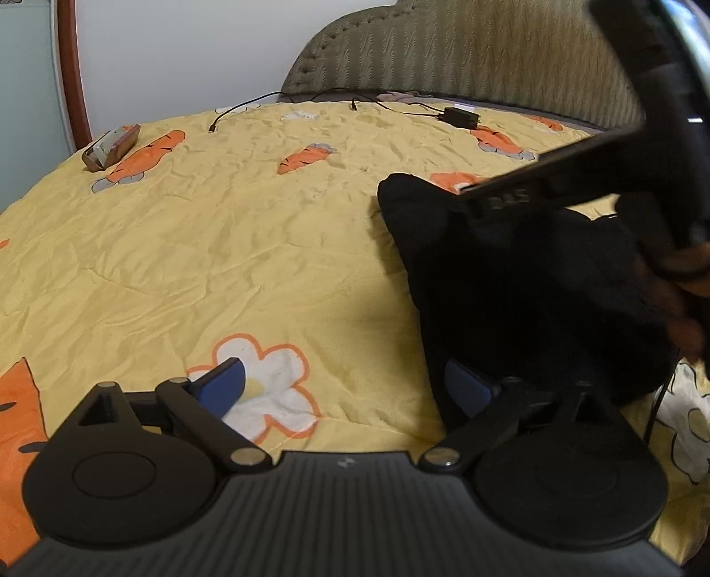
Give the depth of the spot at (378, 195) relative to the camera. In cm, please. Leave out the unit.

29.5

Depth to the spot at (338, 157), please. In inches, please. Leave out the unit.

15.5

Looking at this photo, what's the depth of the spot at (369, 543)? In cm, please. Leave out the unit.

3.8

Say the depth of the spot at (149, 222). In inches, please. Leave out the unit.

10.6

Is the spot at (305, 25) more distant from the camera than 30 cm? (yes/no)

yes

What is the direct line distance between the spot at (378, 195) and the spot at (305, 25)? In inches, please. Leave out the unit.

37.8

